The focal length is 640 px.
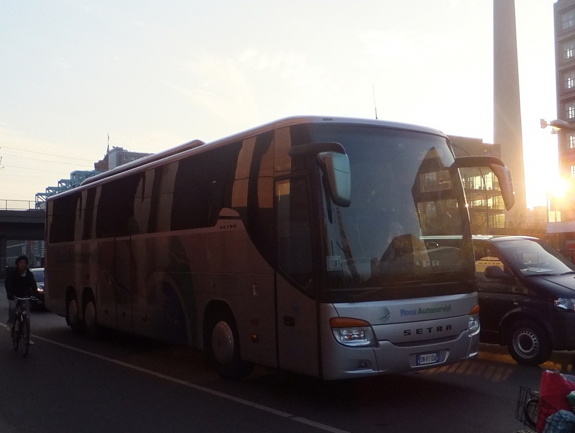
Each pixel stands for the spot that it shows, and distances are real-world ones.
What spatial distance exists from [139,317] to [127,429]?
5.40 metres

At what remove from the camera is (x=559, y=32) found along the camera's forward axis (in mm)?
80716

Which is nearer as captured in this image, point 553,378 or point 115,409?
point 553,378

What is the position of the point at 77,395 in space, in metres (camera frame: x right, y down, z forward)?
(-2.81, 2.39, 8.51)

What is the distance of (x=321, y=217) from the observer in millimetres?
7268

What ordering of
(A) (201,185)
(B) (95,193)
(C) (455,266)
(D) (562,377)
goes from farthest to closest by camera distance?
(B) (95,193)
(A) (201,185)
(C) (455,266)
(D) (562,377)

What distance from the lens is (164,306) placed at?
35.9ft

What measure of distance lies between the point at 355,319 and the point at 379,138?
2.27m

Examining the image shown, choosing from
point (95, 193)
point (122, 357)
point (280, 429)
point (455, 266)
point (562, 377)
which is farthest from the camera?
point (95, 193)

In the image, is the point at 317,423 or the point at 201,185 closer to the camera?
the point at 317,423

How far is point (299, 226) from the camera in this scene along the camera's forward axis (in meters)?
7.57

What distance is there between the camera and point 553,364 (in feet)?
33.2

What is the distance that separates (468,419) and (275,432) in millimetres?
2100

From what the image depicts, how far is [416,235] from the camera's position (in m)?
7.61

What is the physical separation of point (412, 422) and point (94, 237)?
31.2 feet

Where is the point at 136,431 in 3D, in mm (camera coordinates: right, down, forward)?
(-1576, 2242, 6616)

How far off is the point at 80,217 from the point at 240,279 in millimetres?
7942

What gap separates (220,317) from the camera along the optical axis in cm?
932

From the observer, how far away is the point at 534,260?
1068cm

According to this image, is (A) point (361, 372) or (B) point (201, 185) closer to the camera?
(A) point (361, 372)

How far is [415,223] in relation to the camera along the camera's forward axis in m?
7.62

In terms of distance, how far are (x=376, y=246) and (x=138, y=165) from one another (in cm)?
727

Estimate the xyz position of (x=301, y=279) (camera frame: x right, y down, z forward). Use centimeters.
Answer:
(16, 73, 748)
